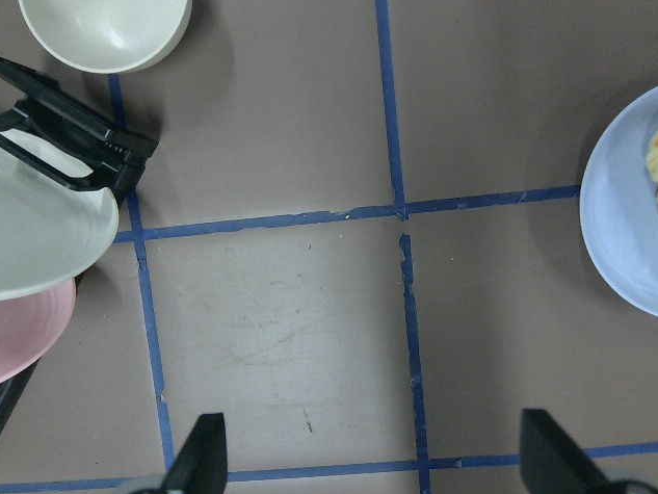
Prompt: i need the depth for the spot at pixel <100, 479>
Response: It's about 47.3cm away.

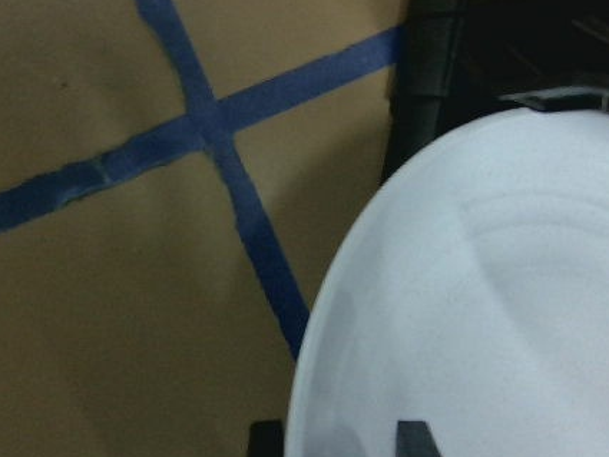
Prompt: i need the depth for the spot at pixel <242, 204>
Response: It's about 18.5cm away.

